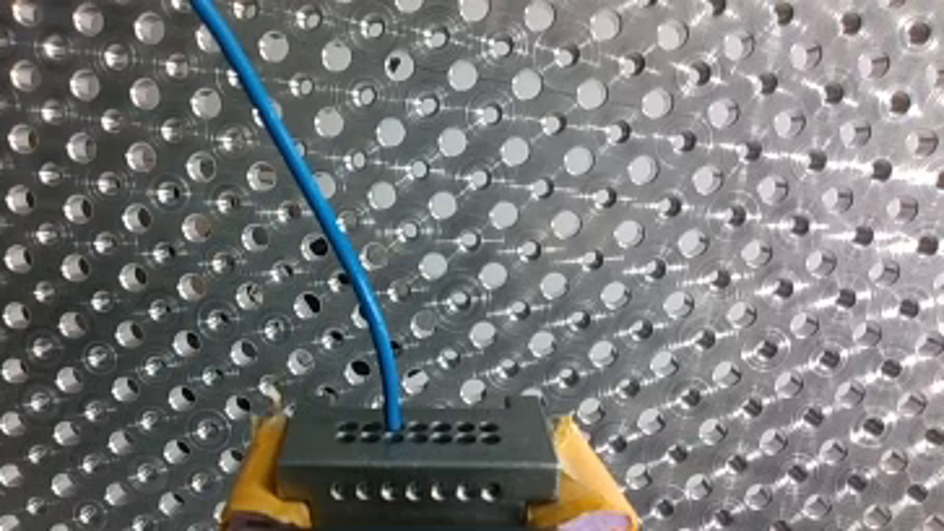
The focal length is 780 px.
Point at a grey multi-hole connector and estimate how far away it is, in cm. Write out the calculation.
Position in the image: (453, 472)
Opposite edges: (279, 462), (555, 462)
Size in pixels = 555 - 279 = 276 px
Actual size ≈ 4.0 cm
Distance = focal length * actual size / size in pixels = 780 * 4.0 / 276 = 11.3 cm
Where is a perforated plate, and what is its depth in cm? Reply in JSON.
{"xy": [638, 180], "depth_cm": 24.8}
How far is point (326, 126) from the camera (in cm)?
25.1
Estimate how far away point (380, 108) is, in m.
0.25
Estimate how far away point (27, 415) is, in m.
0.28
